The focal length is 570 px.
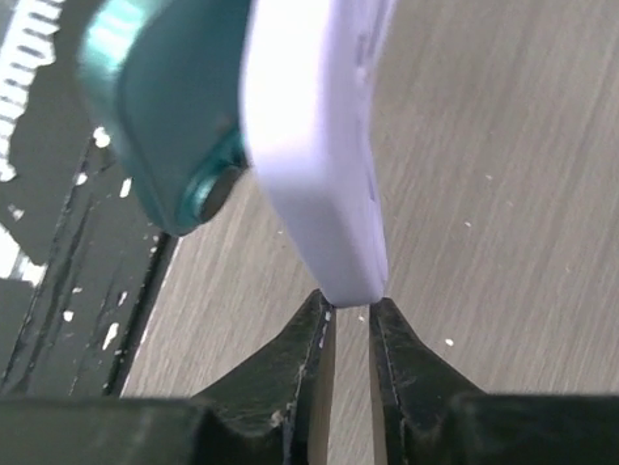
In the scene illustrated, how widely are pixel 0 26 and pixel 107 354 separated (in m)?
0.210

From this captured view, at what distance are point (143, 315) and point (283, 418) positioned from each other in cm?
32.2

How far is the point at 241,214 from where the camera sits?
14.57 inches

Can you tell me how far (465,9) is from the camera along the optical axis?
36.8 cm

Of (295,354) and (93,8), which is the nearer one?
(295,354)

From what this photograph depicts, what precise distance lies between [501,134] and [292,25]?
1.045ft

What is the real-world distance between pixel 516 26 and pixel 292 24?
33.6cm

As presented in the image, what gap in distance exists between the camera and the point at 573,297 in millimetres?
376

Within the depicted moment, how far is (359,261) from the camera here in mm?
111

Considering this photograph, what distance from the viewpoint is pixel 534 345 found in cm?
37.7

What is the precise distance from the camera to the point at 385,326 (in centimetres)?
11.3

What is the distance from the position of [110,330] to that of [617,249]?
0.343 m

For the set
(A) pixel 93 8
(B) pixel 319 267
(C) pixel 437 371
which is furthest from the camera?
(A) pixel 93 8

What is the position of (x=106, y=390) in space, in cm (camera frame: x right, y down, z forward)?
(-12.8, 10.1, 37.2)

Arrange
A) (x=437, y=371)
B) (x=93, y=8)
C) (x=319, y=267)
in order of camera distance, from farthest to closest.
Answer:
(x=93, y=8), (x=319, y=267), (x=437, y=371)

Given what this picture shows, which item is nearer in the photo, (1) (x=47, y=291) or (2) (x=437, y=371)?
(2) (x=437, y=371)

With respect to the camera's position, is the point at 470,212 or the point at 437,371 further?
the point at 470,212

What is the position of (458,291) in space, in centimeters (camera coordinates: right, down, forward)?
(10.1, 4.0, 37.4)

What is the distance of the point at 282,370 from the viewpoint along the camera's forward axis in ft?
0.301

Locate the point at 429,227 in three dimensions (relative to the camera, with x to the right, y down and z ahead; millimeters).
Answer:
(81, -3, 372)

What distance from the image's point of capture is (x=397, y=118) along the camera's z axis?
14.55 inches

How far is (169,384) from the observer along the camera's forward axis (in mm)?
373
